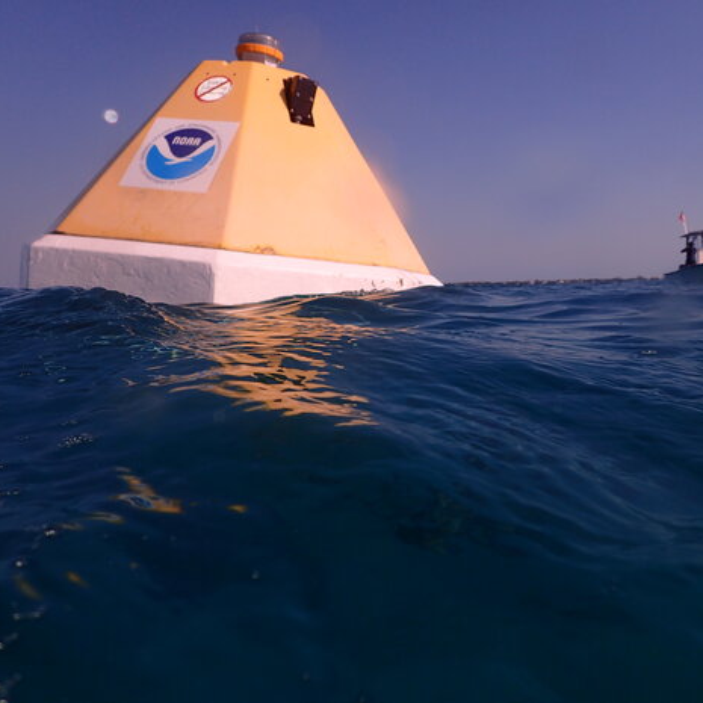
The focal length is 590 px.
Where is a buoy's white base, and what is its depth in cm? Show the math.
Location: (198, 271)
Opposite edges: (23, 262), (440, 283)
Apparent span = √((440 − 23)² + (283 − 262)²) = 418 px
Actual span ≈ 141.8 cm
Distance = focal length × actual span / apparent span = 590 × 141.8 / 418 = 200.1 cm
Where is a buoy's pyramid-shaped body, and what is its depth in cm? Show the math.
Location: (232, 203)
Opposite edges: (29, 248), (383, 191)
Apparent span = √((383 − 29)² + (248 − 191)²) = 359 px
Actual span ≈ 134.2 cm
Distance = focal length × actual span / apparent span = 590 × 134.2 / 359 = 220.6 cm
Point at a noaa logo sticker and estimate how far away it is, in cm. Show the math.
Location: (180, 154)
Opposite edges: (120, 180), (239, 126)
Apparent span = √((239 − 120)² + (180 − 126)²) = 131 px
Actual span ≈ 49.5 cm
Distance = focal length × actual span / apparent span = 590 × 49.5 / 131 = 222.9 cm
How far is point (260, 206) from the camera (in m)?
2.171
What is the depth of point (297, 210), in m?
2.279
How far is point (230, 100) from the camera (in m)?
2.370
